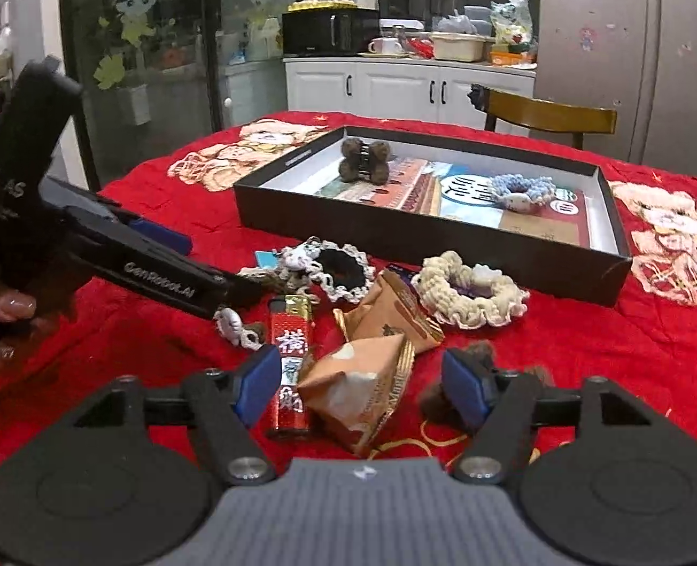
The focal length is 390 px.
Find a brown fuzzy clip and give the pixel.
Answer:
(442, 401)

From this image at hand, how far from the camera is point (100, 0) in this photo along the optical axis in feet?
3.438

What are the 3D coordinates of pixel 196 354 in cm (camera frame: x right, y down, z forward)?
(-9.0, 4.3, 22.2)

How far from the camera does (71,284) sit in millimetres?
168

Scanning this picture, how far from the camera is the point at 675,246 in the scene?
28.1cm

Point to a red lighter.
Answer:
(291, 366)

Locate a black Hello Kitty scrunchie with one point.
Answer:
(338, 265)

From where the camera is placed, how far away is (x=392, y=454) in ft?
0.548

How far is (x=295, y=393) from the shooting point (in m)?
0.185

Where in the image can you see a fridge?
[691,40]

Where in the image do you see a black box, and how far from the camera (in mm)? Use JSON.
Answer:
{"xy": [424, 238], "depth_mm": 274}

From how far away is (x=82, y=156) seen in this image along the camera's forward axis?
4.130ft

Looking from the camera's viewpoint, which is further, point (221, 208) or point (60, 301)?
point (221, 208)

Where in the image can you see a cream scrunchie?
(469, 289)

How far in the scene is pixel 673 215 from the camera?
1.142 ft

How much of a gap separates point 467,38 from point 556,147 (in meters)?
1.380

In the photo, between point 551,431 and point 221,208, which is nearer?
point 551,431

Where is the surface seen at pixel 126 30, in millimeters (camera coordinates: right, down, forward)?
(-950, -1034, 1228)

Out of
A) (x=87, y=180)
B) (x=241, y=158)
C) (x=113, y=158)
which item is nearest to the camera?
(x=241, y=158)

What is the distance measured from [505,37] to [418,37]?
47.1 centimetres

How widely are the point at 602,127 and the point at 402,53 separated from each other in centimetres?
124.0

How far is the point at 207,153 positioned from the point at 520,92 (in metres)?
1.503

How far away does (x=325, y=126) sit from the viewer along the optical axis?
0.634 meters
